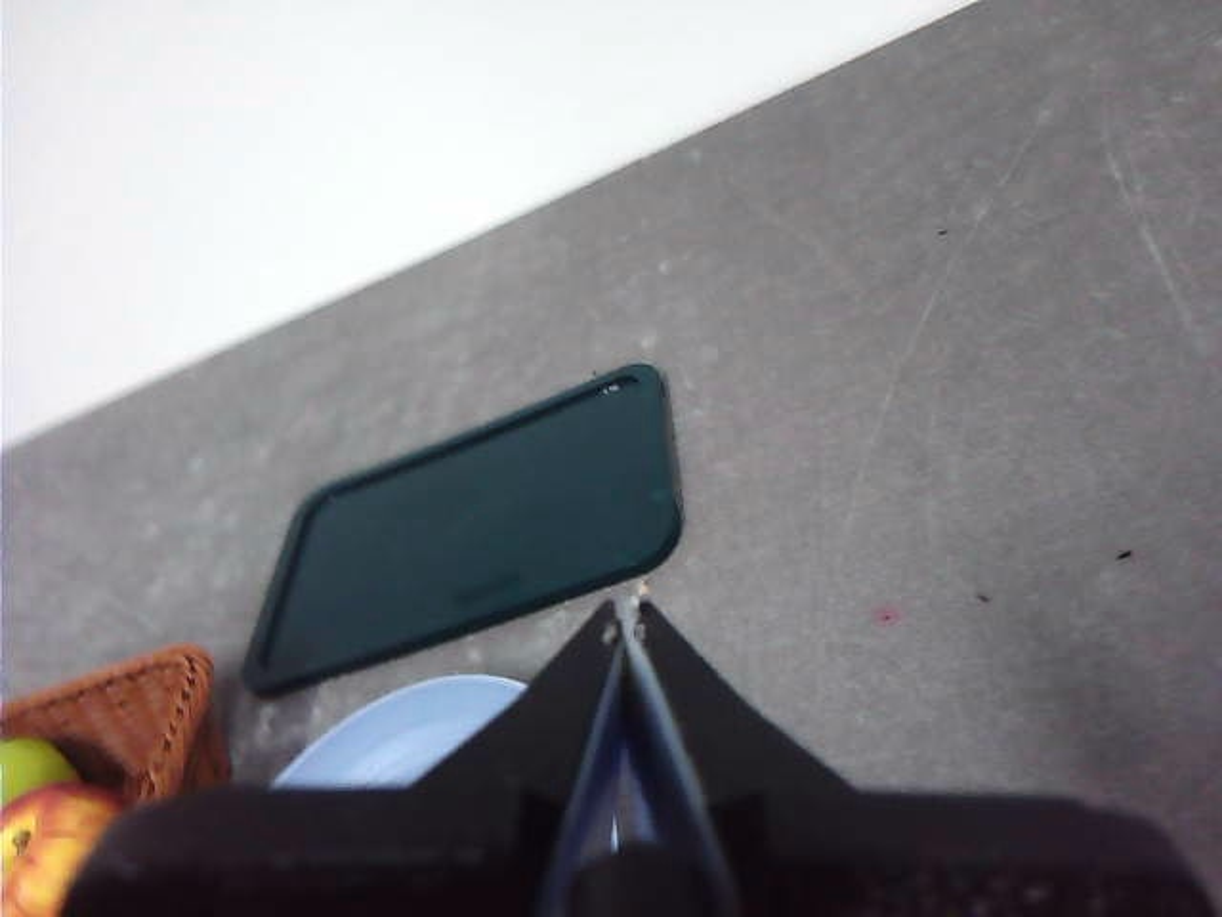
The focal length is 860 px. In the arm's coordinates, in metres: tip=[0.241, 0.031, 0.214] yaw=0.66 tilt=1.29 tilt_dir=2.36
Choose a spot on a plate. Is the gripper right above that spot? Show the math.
Plate: at (411, 734)
Spot straight below the gripper: below the picture
Offset right in the picture: about -0.188 m
Offset up in the picture: about 0.144 m
Picture right, in the arm's axes = (cos(yaw), sin(yaw)) = (cos(0.66), sin(0.66)) = (0.790, 0.613)
Picture up, in the arm's axes = (-sin(yaw), cos(yaw)) = (-0.613, 0.790)
Move = offset right * picture right + offset up * picture up = -0.188 * (0.790, 0.613) + 0.144 * (-0.613, 0.790) = (-0.237, -0.001) m
Target = tip + move = (0.241, 0.031) + (-0.237, -0.001) = (0.004, 0.030) m
Distance to move = sqrt((-0.237)^2 + (-0.001)^2) = 0.237 m
Lined up (within 0.02 m)? 0.237 >= 0.02, so no
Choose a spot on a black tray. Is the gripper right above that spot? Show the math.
Black tray: at (480, 526)
Spot straight below the gripper: below the picture
Offset right in the picture: about -0.167 m
Offset up in the picture: about 0.268 m
Picture right, in the arm's axes = (cos(yaw), sin(yaw)) = (cos(0.66), sin(0.66)) = (0.790, 0.613)
Picture up, in the arm's axes = (-sin(yaw), cos(yaw)) = (-0.613, 0.790)
Move = offset right * picture right + offset up * picture up = -0.167 * (0.790, 0.613) + 0.268 * (-0.613, 0.790) = (-0.296, 0.109) m
Target = tip + move = (0.241, 0.031) + (-0.296, 0.109) = (-0.055, 0.140) m
Distance to move = sqrt((-0.296)^2 + 0.109^2) = 0.315 m
Lined up (within 0.02 m)? 0.315 >= 0.02, so no
